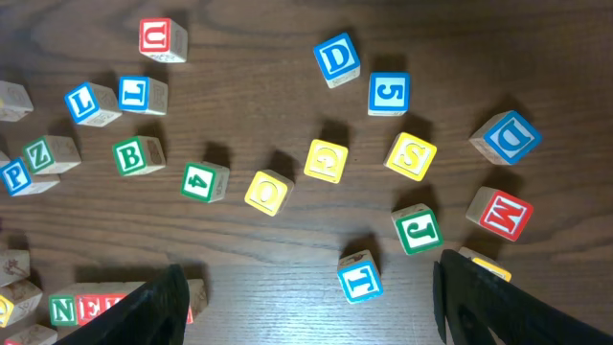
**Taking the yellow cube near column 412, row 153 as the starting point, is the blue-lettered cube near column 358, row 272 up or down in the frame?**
down

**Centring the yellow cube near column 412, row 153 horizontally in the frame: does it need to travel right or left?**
left

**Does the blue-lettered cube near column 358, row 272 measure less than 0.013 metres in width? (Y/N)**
N

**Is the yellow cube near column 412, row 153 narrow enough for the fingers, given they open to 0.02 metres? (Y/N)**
N

